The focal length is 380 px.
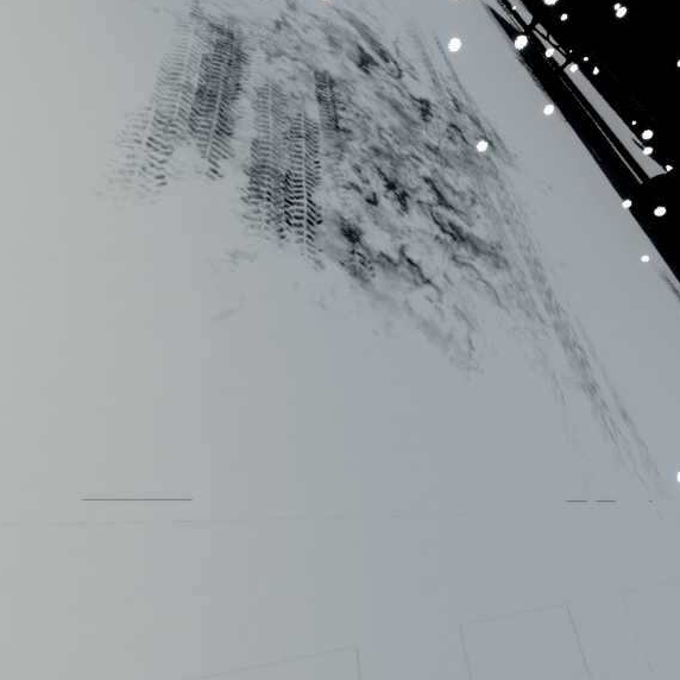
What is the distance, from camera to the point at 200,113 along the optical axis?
2593 mm

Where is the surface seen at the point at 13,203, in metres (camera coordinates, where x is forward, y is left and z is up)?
(1.61, 1.45, 0.61)

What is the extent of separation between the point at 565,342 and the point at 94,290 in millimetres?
3977

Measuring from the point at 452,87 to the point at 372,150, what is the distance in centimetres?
395

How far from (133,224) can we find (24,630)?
1.65 metres

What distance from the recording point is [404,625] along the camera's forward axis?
66.1 inches

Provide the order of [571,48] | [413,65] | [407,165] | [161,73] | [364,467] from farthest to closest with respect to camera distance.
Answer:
[571,48], [413,65], [407,165], [161,73], [364,467]

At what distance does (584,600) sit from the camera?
230 centimetres

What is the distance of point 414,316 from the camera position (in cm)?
275

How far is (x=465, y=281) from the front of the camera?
3385 mm

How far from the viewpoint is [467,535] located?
209 cm

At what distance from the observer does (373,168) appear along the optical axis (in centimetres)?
353

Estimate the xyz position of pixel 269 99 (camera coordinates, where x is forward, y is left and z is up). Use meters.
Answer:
(3.15, 0.60, 2.05)

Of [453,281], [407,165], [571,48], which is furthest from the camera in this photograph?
[571,48]

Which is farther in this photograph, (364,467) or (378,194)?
(378,194)

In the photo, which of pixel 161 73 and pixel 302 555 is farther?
pixel 161 73

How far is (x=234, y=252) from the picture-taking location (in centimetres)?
215

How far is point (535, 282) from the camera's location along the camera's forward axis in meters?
4.16

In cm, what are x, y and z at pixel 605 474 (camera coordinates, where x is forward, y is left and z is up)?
(308, -206, -104)

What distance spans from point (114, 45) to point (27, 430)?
2.63 meters

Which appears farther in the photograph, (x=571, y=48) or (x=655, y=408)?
(x=571, y=48)

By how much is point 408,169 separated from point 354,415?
291 cm

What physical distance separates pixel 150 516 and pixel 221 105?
2.77 meters
